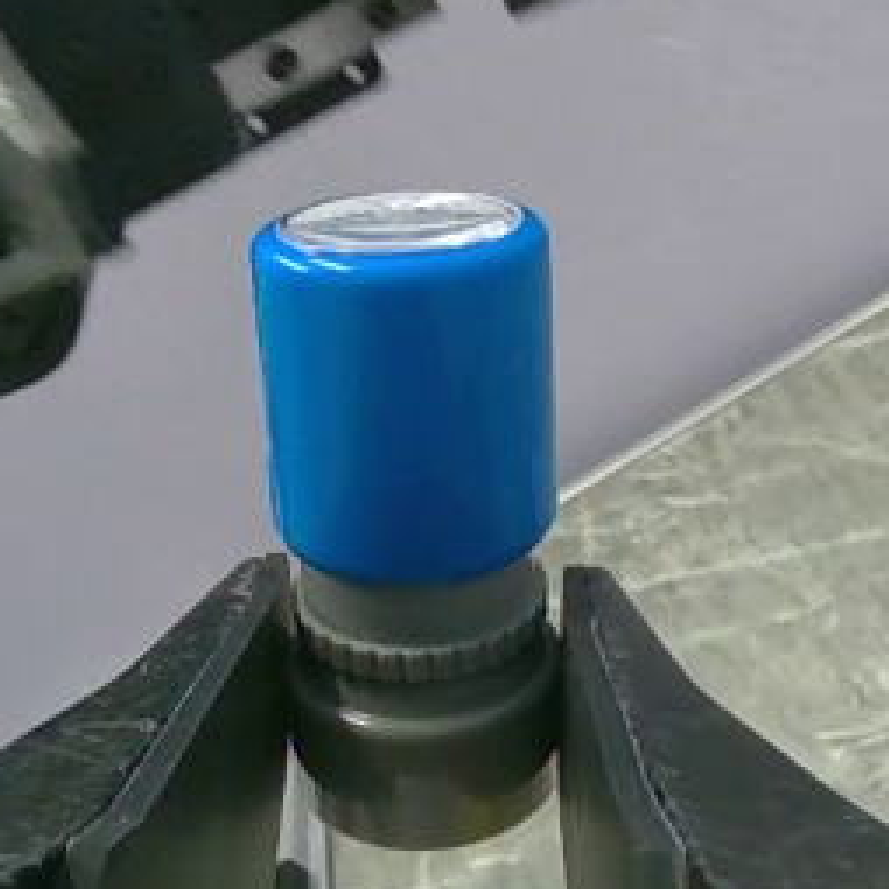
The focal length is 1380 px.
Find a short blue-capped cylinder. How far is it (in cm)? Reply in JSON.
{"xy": [397, 299], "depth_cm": 11.6}
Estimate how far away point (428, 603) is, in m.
0.13
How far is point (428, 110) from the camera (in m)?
0.67
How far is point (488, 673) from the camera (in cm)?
13.0
